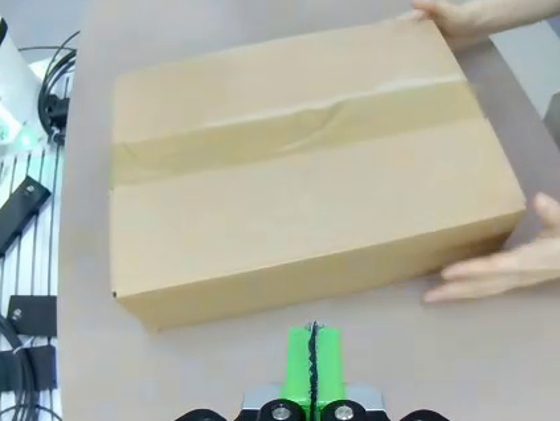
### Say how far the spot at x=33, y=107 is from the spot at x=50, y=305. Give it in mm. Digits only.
378

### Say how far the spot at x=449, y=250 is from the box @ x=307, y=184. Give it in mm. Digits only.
142

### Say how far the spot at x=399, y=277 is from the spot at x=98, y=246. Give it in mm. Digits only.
317

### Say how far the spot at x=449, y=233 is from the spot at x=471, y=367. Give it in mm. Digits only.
137

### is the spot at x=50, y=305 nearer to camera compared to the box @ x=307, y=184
no

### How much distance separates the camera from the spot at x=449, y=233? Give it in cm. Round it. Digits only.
37

